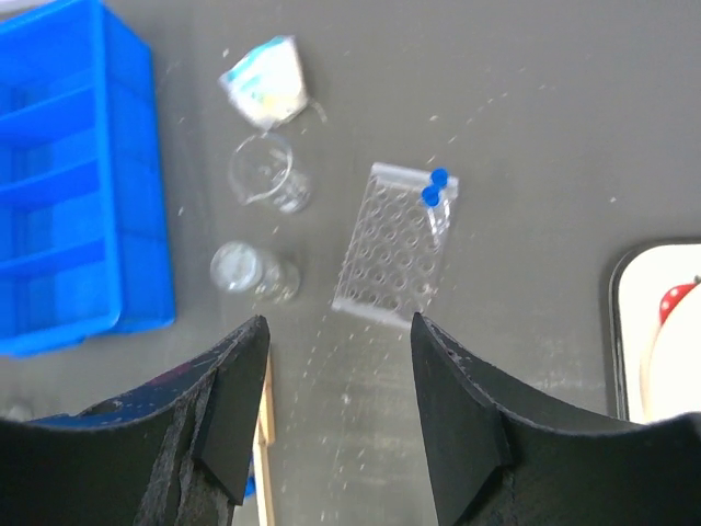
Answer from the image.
**Suppose the image is mirrored across its horizontal midline. Is the blue divided bin @ (85, 265) then right or left of centre?**
left

**Would 'it's to the right of the small flask @ (242, 269)' be a correct hint for locating the blue cap @ (439, 175) in this photo?**
yes

**If the wrist camera were rolled a full turn about its viewing axis before the shot, which side of the blue cap @ (439, 175) would the small flask @ (242, 269) appear on, left or right?**
left

**If the robot grabbed at the view's centre and missed the blue divided bin @ (85, 265), on which side of the blue divided bin @ (85, 265) did that attempt land, left or right?**
right

**Reading the picture as a north-up map, is the small flask @ (242, 269) further north than the blue cap @ (439, 175)?**
no

